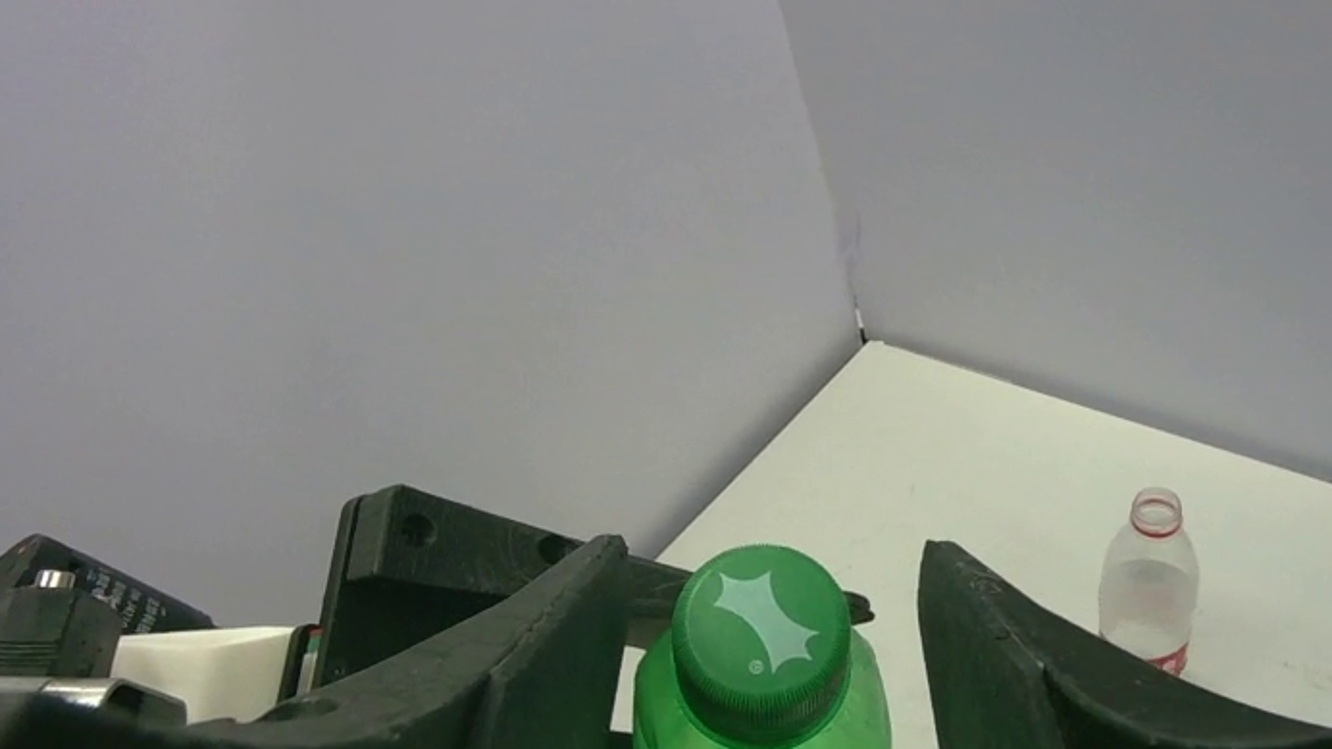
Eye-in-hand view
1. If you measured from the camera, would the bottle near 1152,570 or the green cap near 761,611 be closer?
The green cap.
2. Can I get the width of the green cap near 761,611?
2.9 centimetres.
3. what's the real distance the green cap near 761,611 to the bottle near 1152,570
49.0 centimetres.
